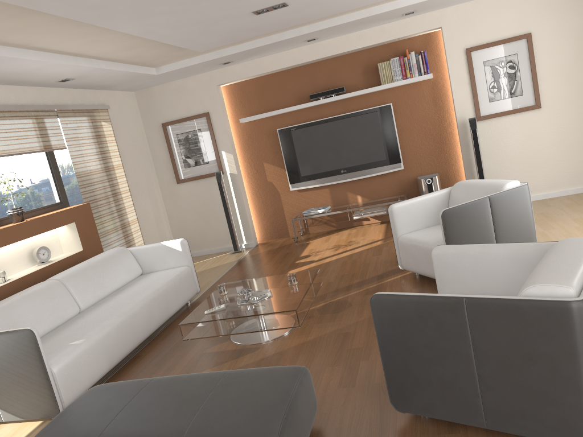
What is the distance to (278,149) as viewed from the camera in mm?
7154

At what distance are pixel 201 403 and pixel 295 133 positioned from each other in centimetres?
507

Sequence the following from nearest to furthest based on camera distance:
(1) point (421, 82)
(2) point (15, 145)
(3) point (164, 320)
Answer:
(3) point (164, 320) → (2) point (15, 145) → (1) point (421, 82)

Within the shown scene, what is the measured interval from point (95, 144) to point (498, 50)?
16.3 ft

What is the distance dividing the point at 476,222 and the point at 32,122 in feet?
14.4

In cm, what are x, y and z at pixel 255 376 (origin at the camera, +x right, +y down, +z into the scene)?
(-18, 78, 249)

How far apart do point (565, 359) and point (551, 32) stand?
520cm

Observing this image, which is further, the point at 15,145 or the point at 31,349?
the point at 15,145

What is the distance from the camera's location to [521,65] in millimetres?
6002

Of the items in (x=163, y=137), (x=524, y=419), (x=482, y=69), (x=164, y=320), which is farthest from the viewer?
(x=163, y=137)

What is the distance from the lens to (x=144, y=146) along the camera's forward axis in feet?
23.7

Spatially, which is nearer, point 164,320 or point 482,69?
point 164,320

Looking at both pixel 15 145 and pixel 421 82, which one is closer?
pixel 15 145

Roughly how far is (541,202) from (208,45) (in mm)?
4300

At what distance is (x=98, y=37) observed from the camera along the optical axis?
4.25m

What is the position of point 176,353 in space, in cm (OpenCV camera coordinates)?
(-90, 105, 394)

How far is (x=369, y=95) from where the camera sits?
6718mm

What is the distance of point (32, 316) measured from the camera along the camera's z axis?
152 inches

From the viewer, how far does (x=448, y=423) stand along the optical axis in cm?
235

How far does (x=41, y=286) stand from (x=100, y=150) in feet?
8.16

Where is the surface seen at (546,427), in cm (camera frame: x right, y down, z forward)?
(101, 83, 201)

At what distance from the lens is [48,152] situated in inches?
221

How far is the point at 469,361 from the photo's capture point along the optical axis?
2138 mm
